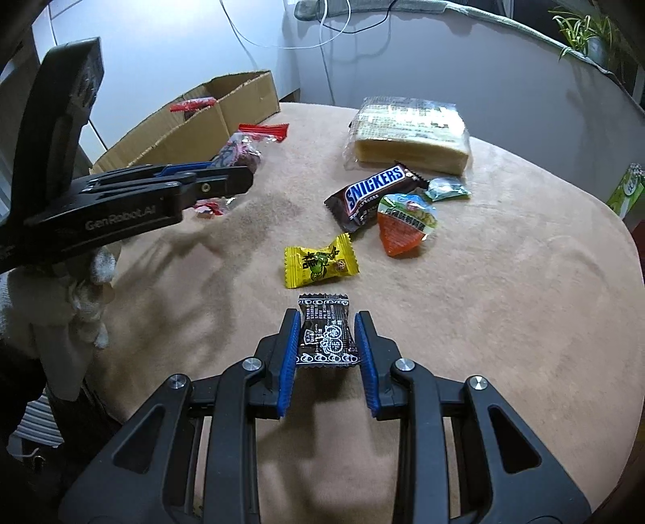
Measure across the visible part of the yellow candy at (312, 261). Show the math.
Physical size ≈ 4.5 cm
Opposite edges: (284, 268), (354, 253)
Apparent size = √((354 − 284)² + (268 − 253)²) = 72 px
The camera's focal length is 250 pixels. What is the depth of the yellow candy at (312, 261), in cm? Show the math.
Distance = focal length × physical size ÷ apparent size = 250 × 4.5 ÷ 72 = 15.6 cm
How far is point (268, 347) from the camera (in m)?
0.088
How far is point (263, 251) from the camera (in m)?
0.176
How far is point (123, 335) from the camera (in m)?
0.145
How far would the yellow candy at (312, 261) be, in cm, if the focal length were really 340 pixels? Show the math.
Distance = focal length × physical size ÷ apparent size = 340 × 4.5 ÷ 72 = 21.2 cm
